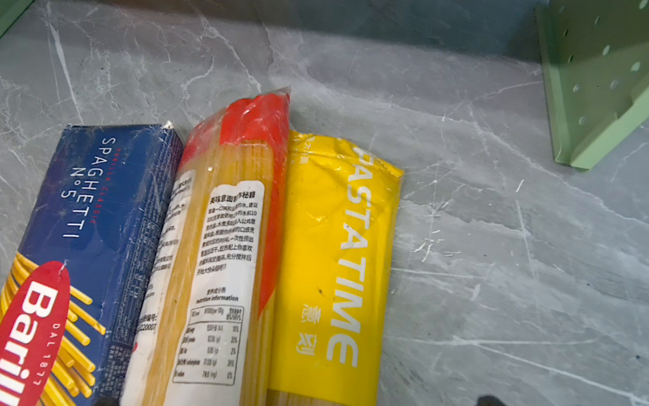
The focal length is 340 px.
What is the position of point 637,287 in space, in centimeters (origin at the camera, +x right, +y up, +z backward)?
(18.5, -4.7, -21.6)

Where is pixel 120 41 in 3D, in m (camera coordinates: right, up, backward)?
(-0.186, 0.137, -0.306)

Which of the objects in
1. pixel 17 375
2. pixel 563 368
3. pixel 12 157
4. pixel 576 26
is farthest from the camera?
pixel 576 26

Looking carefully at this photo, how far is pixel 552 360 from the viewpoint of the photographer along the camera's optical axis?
0.195 meters

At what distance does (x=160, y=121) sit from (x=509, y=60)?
11.56 inches

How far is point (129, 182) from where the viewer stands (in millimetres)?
199

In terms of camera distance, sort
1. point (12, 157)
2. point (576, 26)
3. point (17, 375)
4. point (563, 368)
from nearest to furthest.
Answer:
point (17, 375) < point (563, 368) < point (12, 157) < point (576, 26)

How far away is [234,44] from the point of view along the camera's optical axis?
0.308 meters

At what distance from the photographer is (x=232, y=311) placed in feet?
0.479

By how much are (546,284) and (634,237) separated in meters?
0.070

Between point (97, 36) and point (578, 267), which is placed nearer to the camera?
point (578, 267)

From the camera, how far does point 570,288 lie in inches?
8.45

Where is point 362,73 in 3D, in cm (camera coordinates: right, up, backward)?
(3.0, 10.1, -29.6)

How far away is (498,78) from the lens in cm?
29.7

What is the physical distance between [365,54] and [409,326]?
0.215 meters

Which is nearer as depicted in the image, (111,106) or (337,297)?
(337,297)

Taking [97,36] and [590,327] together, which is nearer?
[590,327]

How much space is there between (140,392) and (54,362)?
42 mm

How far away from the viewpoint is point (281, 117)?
8.21 inches

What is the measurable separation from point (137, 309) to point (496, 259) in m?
0.212

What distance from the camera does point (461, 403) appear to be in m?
0.182

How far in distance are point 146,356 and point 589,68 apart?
326 millimetres

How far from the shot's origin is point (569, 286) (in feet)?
0.705
